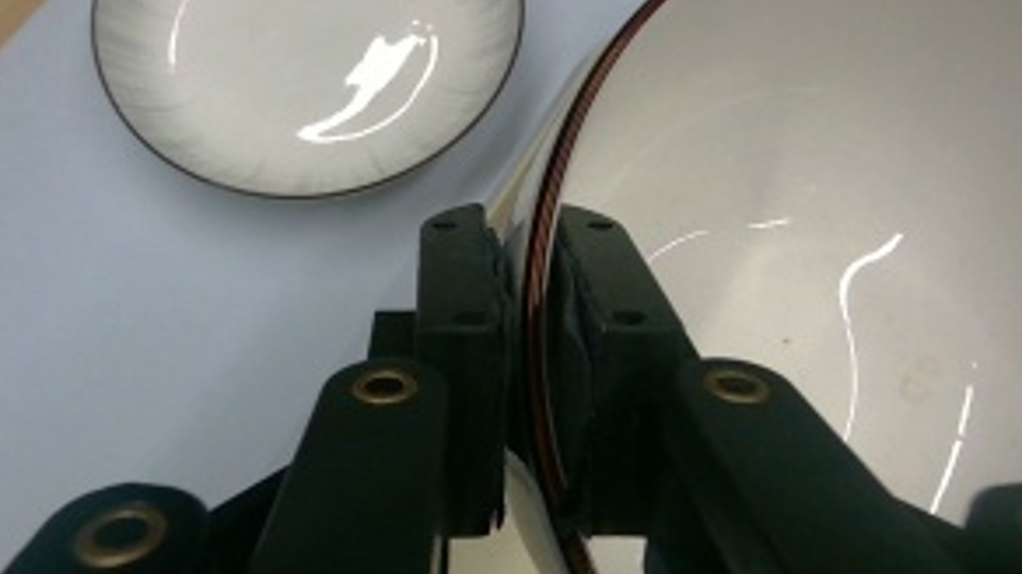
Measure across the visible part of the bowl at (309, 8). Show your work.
Actual span ≈ 17.6 cm
Opposite edges: (96, 40), (516, 40)
Span in pixels = 516 - 96 = 420 px
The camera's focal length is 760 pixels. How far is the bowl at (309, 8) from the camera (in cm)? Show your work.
Distance from the camera = focal length · actual span / span in pixels = 760 · 17.6 / 420 = 31.8 cm
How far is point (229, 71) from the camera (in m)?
0.340
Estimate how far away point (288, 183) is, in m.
0.309
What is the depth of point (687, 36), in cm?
10.8
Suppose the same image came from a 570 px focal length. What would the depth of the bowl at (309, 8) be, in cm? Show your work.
Distance from the camera = focal length · actual span / span in pixels = 570 · 17.6 / 420 = 23.9 cm
